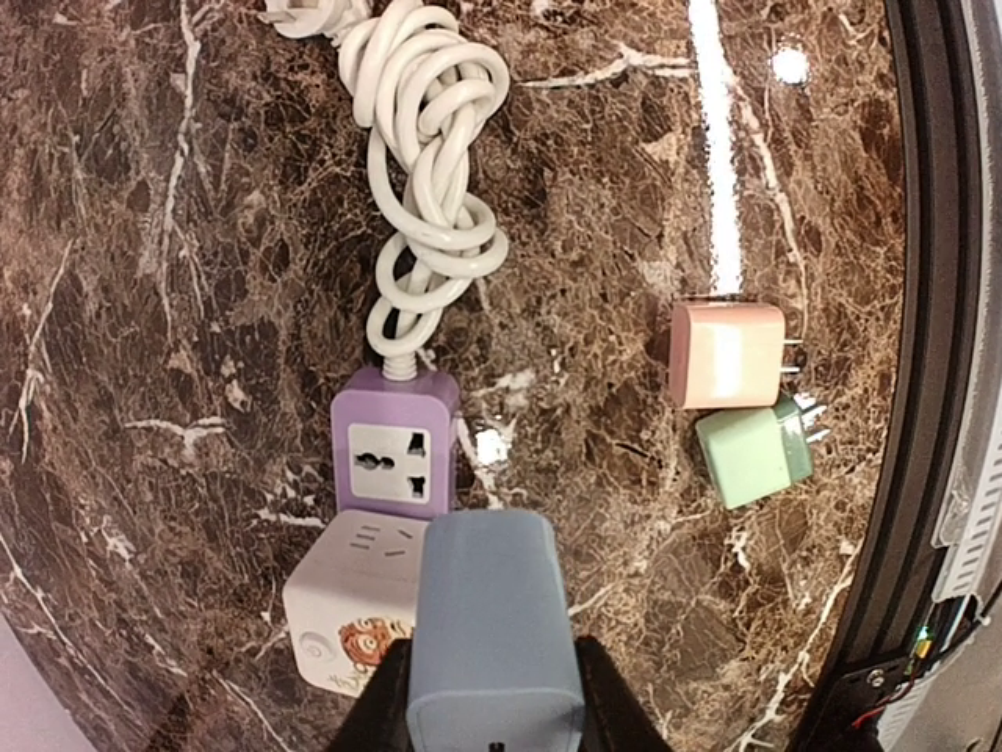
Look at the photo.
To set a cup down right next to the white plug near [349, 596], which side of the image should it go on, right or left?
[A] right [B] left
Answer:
[B] left
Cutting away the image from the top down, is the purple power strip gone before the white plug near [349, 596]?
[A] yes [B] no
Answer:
[A] yes
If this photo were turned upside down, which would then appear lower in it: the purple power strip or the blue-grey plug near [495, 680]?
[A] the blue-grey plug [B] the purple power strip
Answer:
[B] the purple power strip
